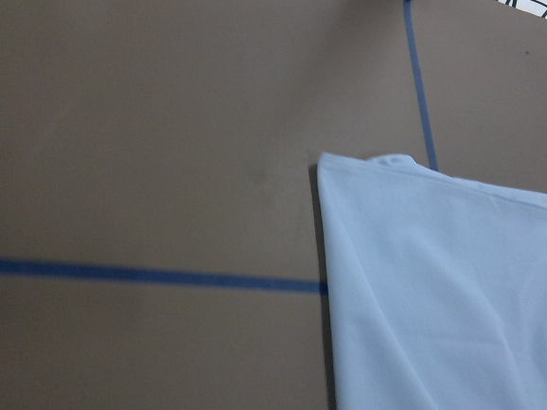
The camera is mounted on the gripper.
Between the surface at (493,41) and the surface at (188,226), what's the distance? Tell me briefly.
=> About 0.421 metres, straight-line.
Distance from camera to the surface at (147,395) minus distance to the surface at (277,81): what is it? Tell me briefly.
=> Around -0.101 metres, I think.
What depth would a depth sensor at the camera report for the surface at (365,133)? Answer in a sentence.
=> I'd say 0.383 metres.
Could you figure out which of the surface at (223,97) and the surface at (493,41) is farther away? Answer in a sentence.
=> The more distant is the surface at (493,41).
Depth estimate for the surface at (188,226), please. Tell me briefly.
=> About 0.294 metres.
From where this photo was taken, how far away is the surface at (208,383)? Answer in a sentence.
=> It's about 0.273 metres away.
